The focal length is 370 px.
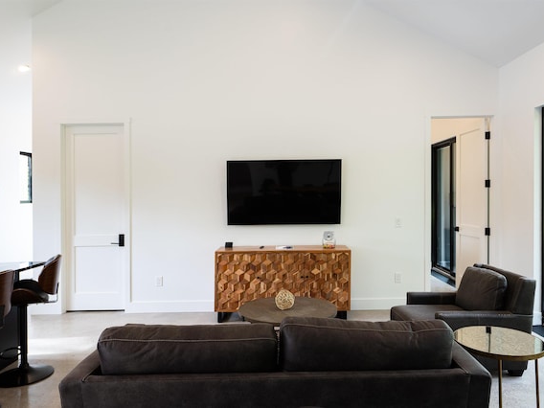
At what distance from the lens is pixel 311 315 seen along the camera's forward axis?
109 inches

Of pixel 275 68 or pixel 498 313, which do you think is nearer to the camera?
pixel 498 313

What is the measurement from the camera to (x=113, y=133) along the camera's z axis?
15.0 ft

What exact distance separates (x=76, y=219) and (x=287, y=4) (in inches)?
145

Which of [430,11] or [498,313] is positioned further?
[430,11]

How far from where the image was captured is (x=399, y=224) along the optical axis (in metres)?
4.46

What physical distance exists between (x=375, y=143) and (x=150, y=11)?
10.3 feet

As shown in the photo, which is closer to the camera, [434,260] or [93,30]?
[93,30]

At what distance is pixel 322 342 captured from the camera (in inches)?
58.1

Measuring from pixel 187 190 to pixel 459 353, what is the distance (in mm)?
3547

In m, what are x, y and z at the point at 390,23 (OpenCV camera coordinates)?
(1.43, -2.18, 4.40)

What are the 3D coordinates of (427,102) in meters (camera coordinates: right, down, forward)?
(1.89, -1.23, 4.42)

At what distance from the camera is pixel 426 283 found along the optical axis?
4.46 meters

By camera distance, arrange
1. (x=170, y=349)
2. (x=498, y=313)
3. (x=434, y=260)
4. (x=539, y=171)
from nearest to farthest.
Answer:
(x=170, y=349) < (x=498, y=313) < (x=539, y=171) < (x=434, y=260)

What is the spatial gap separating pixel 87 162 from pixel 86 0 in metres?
1.94

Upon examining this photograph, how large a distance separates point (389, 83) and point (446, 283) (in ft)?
11.2

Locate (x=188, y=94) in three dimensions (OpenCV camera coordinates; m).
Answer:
(-1.01, -1.33, 4.47)

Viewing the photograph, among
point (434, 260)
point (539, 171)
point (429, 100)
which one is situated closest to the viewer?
point (539, 171)

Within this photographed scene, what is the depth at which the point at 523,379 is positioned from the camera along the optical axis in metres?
2.64

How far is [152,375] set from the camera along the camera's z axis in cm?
143

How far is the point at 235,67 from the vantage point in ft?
14.6

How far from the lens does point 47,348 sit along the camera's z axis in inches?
135

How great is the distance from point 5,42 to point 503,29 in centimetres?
576
